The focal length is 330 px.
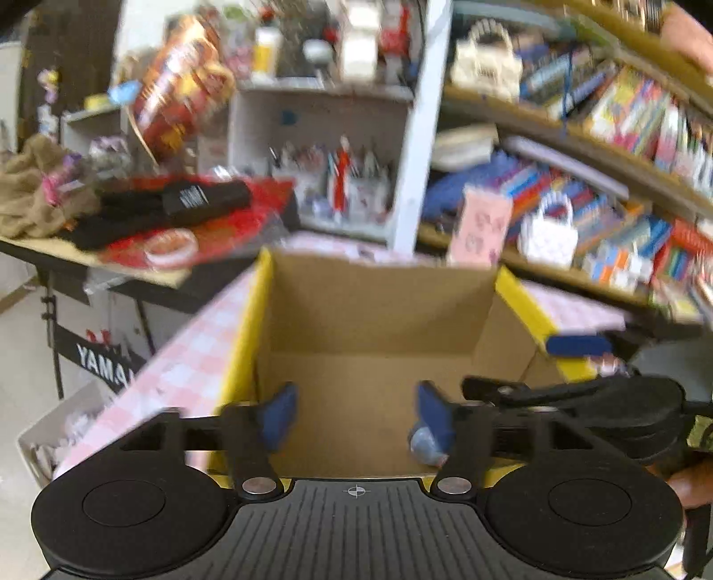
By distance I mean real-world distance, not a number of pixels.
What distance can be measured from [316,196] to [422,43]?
0.430 meters

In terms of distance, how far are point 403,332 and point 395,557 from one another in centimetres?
30.4

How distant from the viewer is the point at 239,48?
557mm

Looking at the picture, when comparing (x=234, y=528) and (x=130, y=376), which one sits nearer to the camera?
(x=234, y=528)

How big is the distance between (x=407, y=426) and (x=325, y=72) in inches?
23.47

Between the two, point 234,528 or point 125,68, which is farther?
point 125,68

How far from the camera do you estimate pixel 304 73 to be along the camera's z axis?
0.592 meters

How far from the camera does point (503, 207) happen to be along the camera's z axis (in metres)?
0.456

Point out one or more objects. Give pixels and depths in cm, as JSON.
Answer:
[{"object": "truck", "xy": [423, 443], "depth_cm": 23.7}]

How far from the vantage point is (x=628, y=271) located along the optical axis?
0.559 m

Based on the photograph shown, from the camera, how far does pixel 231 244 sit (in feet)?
1.594

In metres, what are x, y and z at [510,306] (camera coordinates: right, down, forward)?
(0.146, -0.001, 0.297)

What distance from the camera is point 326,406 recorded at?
0.295 metres

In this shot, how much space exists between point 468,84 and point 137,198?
0.620 meters

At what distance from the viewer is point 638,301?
1.846 feet

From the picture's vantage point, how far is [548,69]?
1.443 ft

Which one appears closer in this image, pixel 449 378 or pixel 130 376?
pixel 449 378

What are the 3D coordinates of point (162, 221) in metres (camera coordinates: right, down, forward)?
(-0.332, -0.145, 0.480)
